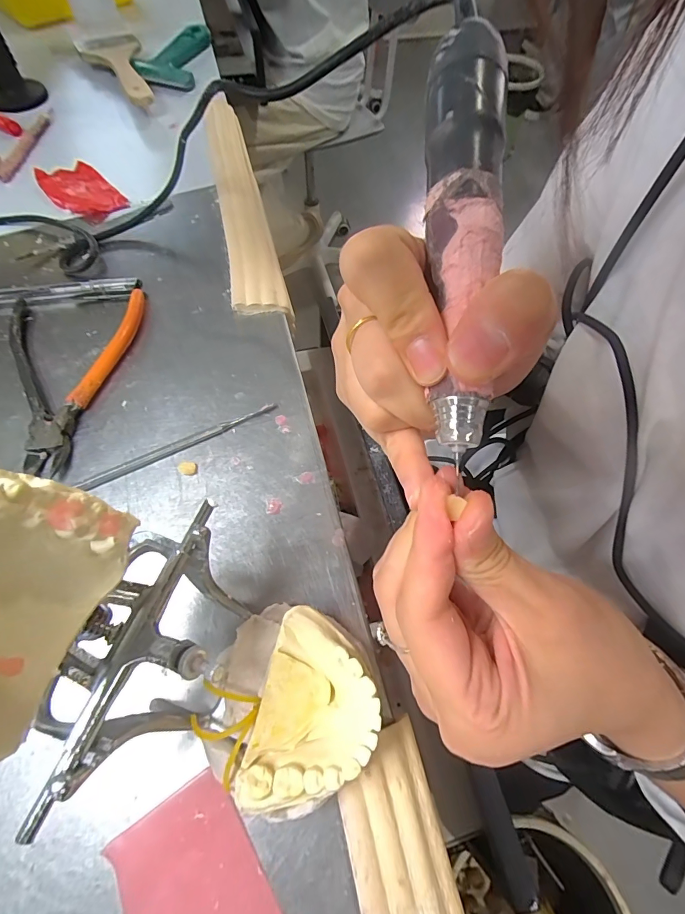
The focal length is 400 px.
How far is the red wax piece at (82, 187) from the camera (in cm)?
35.6
